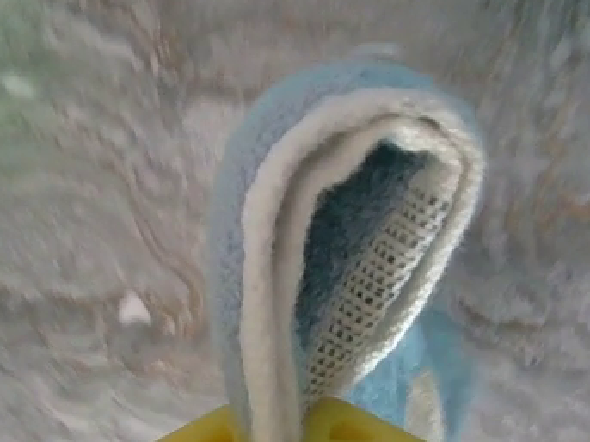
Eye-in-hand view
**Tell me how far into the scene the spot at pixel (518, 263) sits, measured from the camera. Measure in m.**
about 0.327 meters

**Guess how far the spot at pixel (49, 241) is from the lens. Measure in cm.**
about 42.6 centimeters

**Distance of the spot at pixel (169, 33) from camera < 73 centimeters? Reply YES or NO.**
YES

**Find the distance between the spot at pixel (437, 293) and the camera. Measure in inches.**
about 13.4 inches

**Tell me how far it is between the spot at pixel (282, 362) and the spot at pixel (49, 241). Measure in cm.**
about 38.4 centimeters

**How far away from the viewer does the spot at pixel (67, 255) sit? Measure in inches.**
about 16.5 inches

